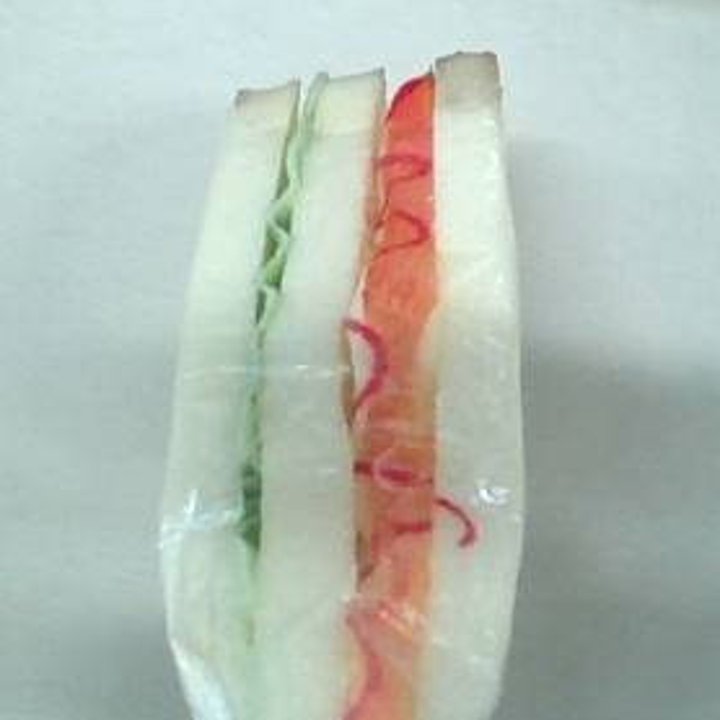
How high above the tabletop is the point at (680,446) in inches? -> 0.0
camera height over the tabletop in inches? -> 9.1
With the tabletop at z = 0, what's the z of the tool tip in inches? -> 3.2
